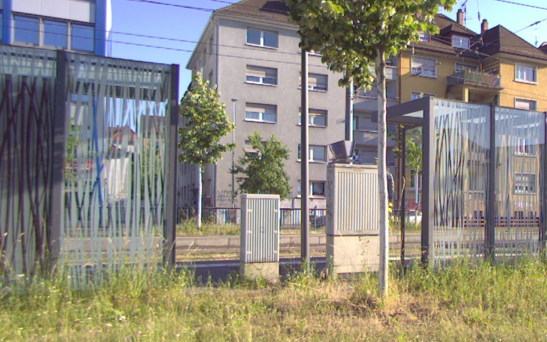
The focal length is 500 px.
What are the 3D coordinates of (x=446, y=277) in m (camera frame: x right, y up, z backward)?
(2.48, -1.47, -6.85)

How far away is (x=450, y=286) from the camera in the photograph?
6.47m

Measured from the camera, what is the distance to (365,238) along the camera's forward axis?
7116mm

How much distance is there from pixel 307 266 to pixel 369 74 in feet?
11.2

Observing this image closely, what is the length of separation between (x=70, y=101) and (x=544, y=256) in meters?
7.31

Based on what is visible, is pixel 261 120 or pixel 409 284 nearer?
pixel 409 284

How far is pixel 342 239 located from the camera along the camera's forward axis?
703cm

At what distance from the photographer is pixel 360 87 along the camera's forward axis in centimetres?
613

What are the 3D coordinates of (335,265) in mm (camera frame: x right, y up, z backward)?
(886, -1279, -6984)

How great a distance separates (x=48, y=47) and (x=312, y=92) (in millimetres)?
35112

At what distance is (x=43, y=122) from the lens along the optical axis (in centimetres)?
612

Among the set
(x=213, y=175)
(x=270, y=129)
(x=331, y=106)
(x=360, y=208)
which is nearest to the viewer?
(x=360, y=208)

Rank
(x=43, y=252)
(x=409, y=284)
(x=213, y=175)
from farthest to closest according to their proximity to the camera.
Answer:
(x=213, y=175)
(x=409, y=284)
(x=43, y=252)

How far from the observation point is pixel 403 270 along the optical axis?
21.6 feet

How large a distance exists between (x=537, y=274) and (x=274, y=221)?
3.87m

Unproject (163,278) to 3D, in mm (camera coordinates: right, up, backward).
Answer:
(-1243, -1193, -6008)

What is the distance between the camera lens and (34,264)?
599 centimetres

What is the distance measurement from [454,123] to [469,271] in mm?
2194

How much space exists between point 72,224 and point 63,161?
0.70 m

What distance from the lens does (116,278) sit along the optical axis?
18.6 ft

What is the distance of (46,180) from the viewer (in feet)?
20.1

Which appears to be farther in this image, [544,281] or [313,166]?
[313,166]

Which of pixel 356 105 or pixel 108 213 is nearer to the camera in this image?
pixel 108 213
